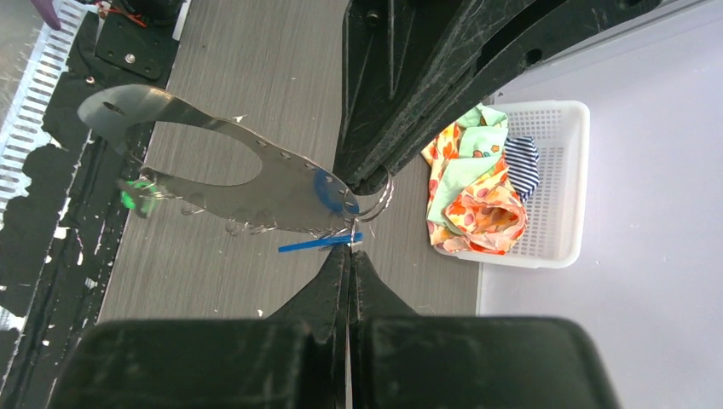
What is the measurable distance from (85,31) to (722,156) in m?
0.927

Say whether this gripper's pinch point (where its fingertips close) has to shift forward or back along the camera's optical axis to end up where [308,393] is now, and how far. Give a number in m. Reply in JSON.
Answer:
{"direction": "back", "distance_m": 0.106}

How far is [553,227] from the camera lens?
710 millimetres

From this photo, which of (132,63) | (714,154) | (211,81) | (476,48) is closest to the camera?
(476,48)

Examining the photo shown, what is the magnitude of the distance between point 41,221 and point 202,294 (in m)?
0.189

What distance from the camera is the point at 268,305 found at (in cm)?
53.3

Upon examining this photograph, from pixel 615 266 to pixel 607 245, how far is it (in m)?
0.041

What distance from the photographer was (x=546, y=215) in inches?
28.86

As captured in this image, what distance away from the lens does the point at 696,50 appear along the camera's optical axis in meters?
0.653

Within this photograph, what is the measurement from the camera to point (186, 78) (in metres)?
0.490

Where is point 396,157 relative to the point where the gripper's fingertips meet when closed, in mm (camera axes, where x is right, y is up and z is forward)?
(18, 38, -8)

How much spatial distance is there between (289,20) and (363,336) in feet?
2.141

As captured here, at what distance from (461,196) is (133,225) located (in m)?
0.541

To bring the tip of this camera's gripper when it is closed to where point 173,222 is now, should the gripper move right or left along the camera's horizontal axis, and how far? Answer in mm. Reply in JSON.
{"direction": "left", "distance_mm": 229}

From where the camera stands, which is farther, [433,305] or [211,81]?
[433,305]

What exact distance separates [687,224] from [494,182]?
0.313 m

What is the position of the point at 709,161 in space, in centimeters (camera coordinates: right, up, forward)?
(58.0, 7.8, 60.1)

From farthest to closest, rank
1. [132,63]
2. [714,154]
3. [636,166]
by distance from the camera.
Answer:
[636,166]
[714,154]
[132,63]

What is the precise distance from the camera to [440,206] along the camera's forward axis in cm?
74.3

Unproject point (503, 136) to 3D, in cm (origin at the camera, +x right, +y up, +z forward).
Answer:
(30.2, 14.9, 75.9)

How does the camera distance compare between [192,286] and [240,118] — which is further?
[240,118]

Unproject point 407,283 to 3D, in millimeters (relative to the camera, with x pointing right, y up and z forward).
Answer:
(97, -142, 705)

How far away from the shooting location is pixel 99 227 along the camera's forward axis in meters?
0.415

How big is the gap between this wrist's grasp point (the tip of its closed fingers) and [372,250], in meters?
0.514

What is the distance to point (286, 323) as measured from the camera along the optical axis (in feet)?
0.115

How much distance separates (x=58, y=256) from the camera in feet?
1.280
